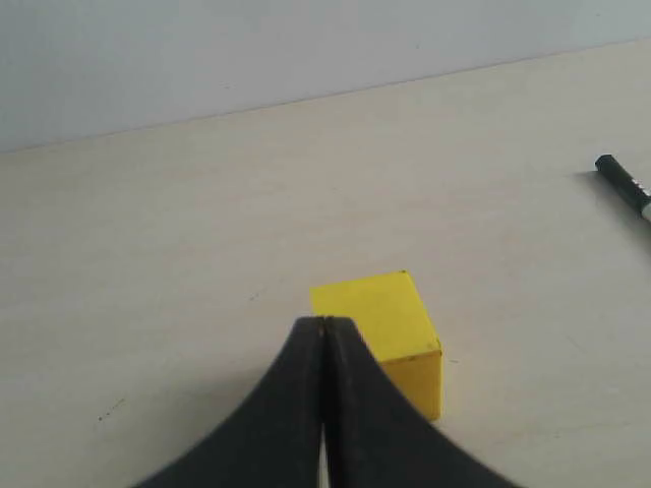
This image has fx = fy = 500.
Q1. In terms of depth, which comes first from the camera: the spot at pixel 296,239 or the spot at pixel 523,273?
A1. The spot at pixel 523,273.

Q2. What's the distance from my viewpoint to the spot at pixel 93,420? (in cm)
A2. About 30.8 centimetres.

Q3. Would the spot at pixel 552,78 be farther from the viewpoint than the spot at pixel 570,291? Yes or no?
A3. Yes.

